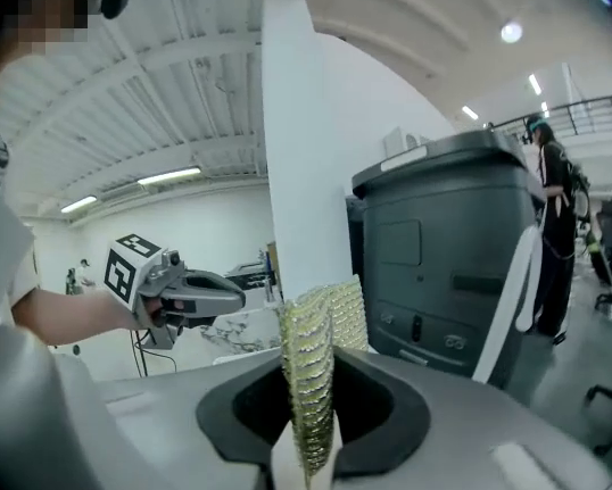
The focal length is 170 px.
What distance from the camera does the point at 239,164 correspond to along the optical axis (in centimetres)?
316.2

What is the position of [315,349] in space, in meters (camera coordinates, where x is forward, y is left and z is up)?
(0.077, -0.004, -0.053)

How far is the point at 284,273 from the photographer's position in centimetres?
70.6

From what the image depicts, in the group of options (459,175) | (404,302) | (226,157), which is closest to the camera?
(459,175)

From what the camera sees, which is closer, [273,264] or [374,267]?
[374,267]

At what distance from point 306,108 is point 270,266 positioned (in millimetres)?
1456

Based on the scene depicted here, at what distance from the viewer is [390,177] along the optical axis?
42.2cm

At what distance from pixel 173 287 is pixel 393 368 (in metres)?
0.265

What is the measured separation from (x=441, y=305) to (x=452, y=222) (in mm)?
207

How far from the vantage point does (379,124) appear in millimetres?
1639

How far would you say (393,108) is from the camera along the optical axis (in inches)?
66.66

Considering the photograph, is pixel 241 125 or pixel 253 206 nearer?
pixel 241 125

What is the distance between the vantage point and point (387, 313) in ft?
1.659

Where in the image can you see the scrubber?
[328,312]

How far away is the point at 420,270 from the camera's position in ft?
1.301

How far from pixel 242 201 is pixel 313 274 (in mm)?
3659

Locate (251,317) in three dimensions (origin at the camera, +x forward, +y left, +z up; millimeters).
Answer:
(807, 278, -366)

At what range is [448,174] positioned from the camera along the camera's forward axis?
310 millimetres
